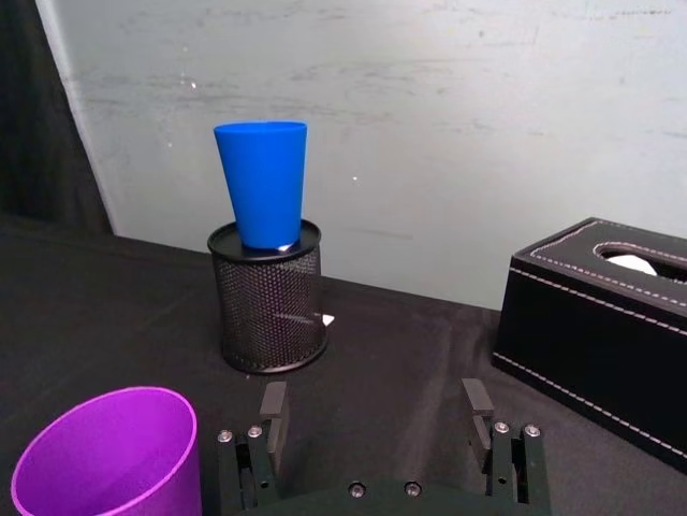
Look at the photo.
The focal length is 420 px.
Depth-wise, of the purple cup located at (107, 450) and the blue cup located at (263, 183), the nearer is the purple cup.
Of the surface at (503, 49) and the surface at (579, 262), the one farther from the camera is the surface at (503, 49).
The distance between the camera and the surface at (128, 346) comes out to 35.3 cm.
From the lens, the surface at (331, 108) is about 67.4 cm away.
The Euclidean distance from the blue cup located at (263, 183) to the purple cup located at (107, 450) measures 16.9 cm.
Comparing the surface at (528, 445) with the surface at (379, 42), the nearer to the camera is the surface at (528, 445).
